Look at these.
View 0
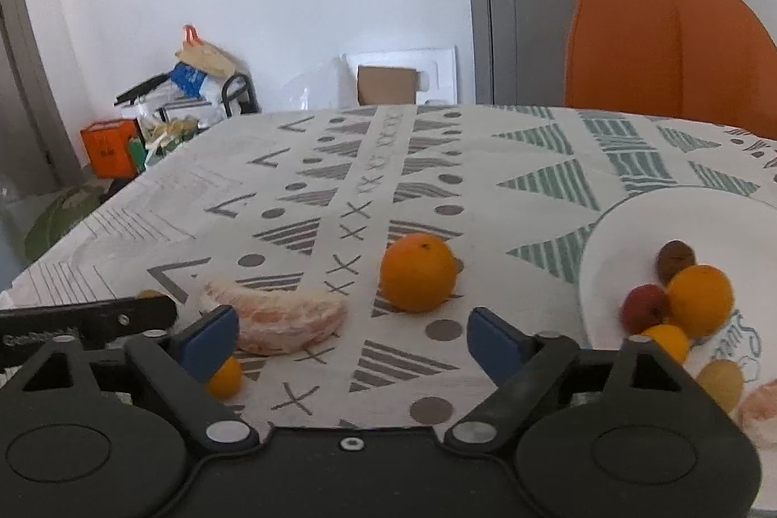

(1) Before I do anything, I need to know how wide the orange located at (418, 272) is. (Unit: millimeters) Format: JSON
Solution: {"estimate_mm": 41}
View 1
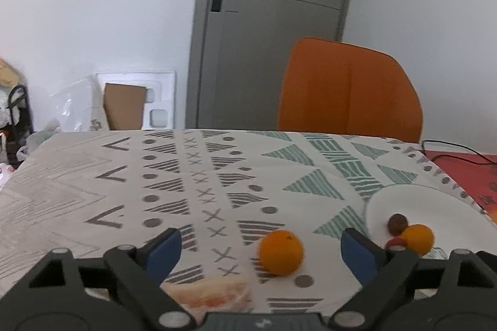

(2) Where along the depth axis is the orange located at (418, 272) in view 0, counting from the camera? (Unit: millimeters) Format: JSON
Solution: {"estimate_mm": 209}
